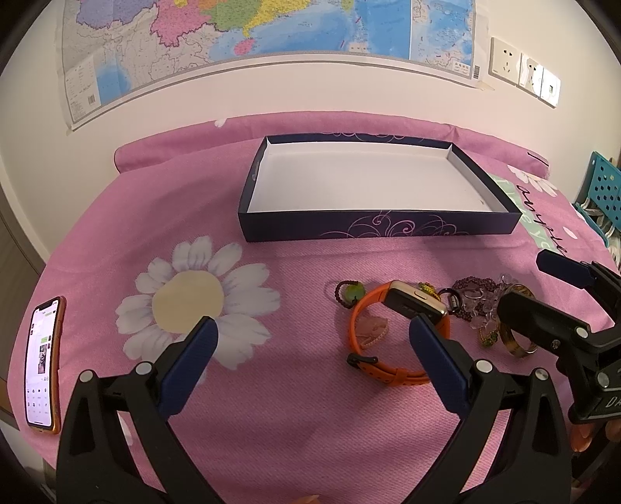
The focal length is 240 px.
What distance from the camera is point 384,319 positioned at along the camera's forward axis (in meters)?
0.150

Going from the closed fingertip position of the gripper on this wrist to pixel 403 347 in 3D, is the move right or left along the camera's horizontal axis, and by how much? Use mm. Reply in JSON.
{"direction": "right", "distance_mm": 59}

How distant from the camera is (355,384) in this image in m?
0.123

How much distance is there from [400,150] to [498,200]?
16.2cm

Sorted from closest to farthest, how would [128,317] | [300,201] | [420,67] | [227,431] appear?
[227,431], [128,317], [300,201], [420,67]

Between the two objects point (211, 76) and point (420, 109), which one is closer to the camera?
point (211, 76)

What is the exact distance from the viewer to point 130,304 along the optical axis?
154 mm

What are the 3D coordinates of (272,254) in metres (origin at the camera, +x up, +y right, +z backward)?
(-0.004, -0.033, -0.193)

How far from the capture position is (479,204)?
246mm

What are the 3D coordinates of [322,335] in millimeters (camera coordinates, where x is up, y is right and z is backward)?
(-54, 6, -146)

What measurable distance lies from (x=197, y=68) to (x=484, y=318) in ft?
1.700

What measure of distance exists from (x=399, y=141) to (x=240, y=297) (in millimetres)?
308

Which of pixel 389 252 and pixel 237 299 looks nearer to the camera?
pixel 237 299

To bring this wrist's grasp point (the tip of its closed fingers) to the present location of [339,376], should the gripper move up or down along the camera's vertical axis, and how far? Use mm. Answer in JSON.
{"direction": "down", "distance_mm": 40}

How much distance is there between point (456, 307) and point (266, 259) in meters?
0.153

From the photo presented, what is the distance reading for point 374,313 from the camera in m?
0.156

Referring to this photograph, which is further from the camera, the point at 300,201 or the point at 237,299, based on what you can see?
the point at 300,201

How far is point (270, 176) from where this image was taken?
274 millimetres

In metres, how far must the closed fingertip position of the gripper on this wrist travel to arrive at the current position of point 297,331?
0.027

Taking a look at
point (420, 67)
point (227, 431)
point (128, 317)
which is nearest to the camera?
point (227, 431)

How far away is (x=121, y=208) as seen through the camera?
25.2 cm

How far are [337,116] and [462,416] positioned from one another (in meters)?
0.417

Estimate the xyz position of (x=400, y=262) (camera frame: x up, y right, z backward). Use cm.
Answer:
(-1.0, 7.1, -18.6)

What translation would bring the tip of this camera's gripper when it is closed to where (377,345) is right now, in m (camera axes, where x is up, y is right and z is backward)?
(-0.025, 0.041, -0.009)

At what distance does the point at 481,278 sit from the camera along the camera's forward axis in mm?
171

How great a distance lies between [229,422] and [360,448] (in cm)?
7.4

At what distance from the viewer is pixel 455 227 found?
198mm
